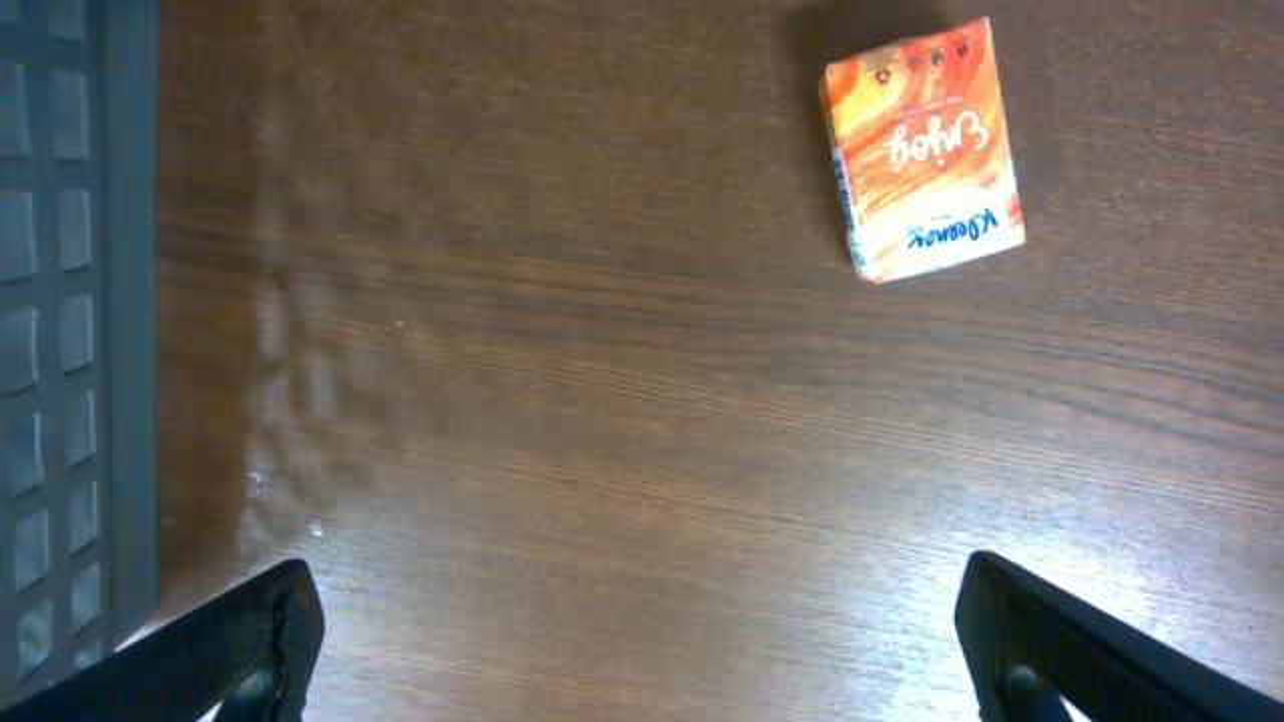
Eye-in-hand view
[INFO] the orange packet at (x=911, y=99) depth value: 21.1 cm.
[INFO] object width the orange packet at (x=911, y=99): 5.5 cm.
